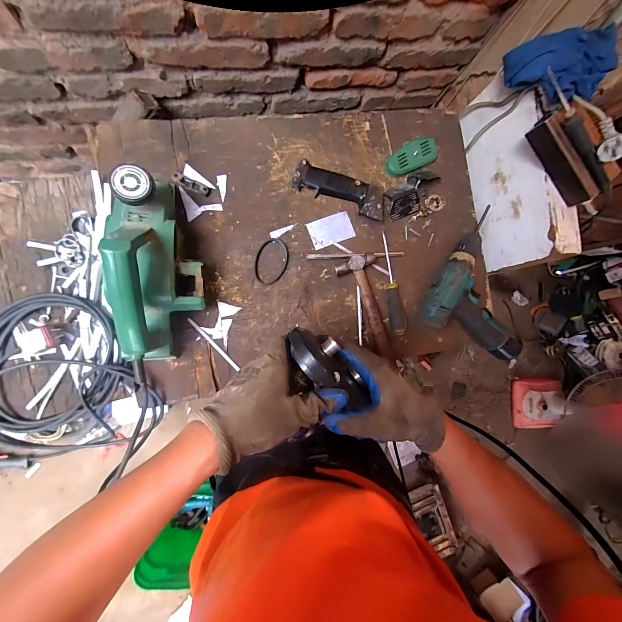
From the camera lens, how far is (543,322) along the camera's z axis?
1.472 metres

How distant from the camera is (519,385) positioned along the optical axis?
1418mm

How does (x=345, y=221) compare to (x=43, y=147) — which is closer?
(x=345, y=221)

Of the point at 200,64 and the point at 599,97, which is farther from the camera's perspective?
the point at 599,97

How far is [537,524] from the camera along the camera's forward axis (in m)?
0.307

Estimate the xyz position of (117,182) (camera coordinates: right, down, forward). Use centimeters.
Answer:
(-25.2, -16.6, 38.4)

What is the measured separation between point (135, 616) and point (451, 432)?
172.0 centimetres

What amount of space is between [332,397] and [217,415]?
0.107m

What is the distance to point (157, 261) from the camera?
0.412m

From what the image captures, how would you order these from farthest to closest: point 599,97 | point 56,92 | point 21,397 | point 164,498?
point 599,97 → point 56,92 → point 21,397 → point 164,498

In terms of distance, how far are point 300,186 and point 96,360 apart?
450 mm

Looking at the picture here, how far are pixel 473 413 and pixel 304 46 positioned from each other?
156.1cm

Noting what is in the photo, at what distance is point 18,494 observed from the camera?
1.147 m

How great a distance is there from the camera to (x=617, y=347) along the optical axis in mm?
1376

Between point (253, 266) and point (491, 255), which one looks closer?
point (253, 266)

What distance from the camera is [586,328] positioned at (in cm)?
142.8

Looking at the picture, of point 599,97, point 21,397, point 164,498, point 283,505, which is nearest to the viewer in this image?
point 164,498

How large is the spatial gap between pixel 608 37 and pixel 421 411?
0.624 m

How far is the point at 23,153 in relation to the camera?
72.8cm

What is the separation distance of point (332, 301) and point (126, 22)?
1.880 feet

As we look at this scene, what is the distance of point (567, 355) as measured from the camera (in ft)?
4.619

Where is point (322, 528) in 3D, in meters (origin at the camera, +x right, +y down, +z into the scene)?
(0.012, 0.225, 0.296)

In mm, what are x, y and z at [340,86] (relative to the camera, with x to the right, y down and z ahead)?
(72, -542, 720)
